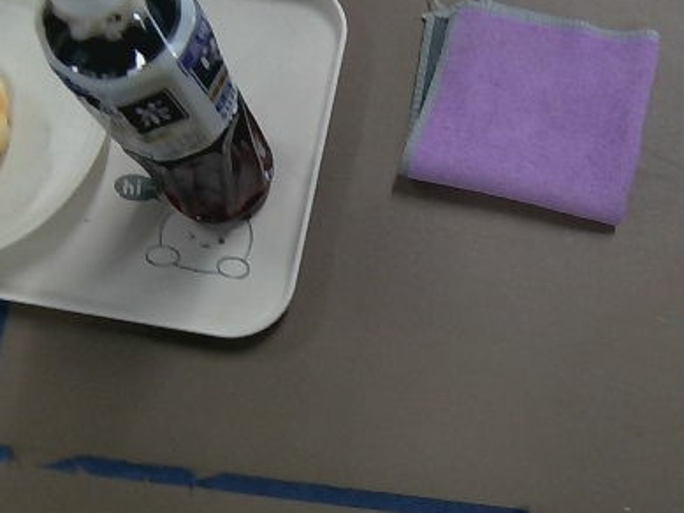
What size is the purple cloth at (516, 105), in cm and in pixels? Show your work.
True span ≈ 13.0 cm
Opposite edges: (418, 86), (641, 129)
Span in pixels = sqrt((641 - 418)^2 + (129 - 86)^2) = 227 px
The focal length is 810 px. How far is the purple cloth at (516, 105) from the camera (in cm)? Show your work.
Distance = focal length * true span / span in pixels = 810 * 13.0 / 227 = 46.4 cm
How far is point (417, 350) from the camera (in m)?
0.450
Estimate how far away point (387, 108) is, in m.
0.481
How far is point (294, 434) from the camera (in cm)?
44.1
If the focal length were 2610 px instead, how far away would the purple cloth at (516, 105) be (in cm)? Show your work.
Distance = focal length * true span / span in pixels = 2610 * 13.0 / 227 = 149.5 cm
